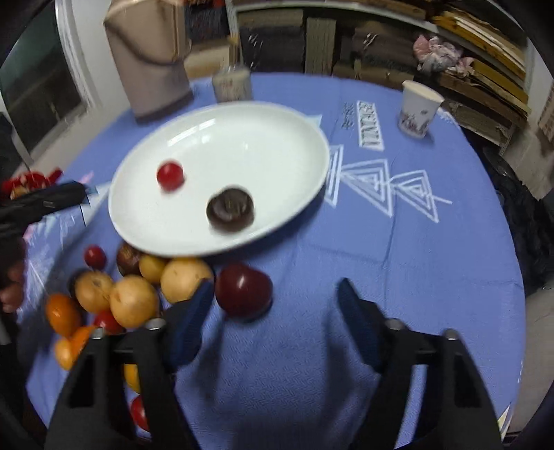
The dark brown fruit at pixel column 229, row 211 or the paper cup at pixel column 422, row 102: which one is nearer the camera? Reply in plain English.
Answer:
In this photo, of the dark brown fruit at pixel column 229, row 211 and the paper cup at pixel column 422, row 102, the one closer to the camera is the dark brown fruit.
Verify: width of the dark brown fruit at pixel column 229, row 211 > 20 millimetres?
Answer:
Yes
